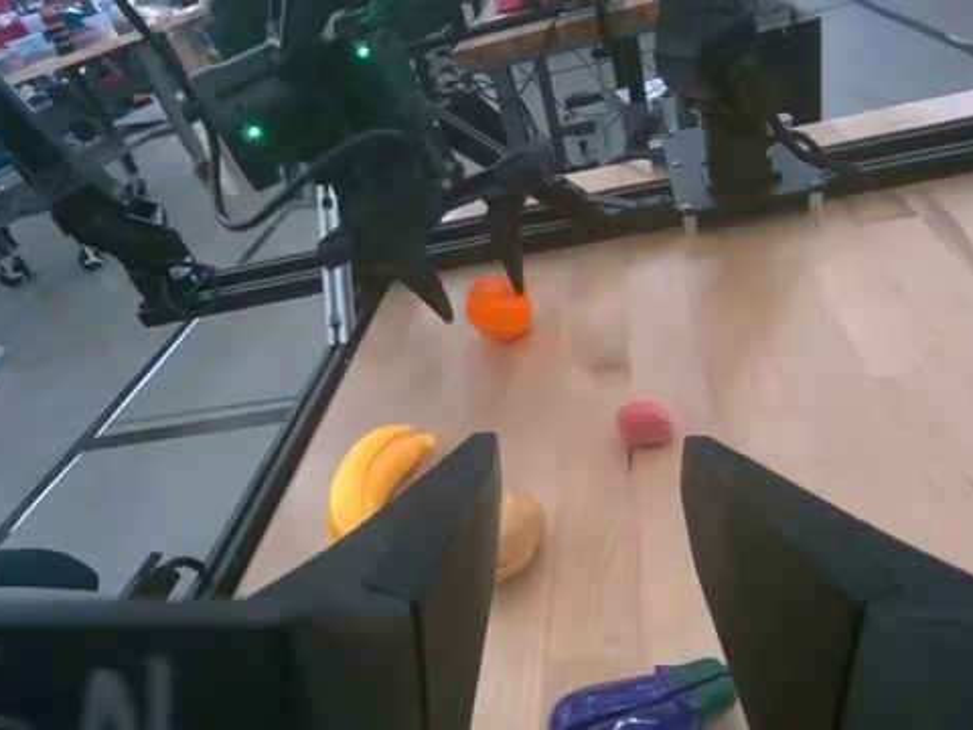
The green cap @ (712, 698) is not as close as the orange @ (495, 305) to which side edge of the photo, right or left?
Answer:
Left
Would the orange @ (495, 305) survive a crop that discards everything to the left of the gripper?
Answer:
No
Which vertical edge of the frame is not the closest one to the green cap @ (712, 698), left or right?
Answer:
Left
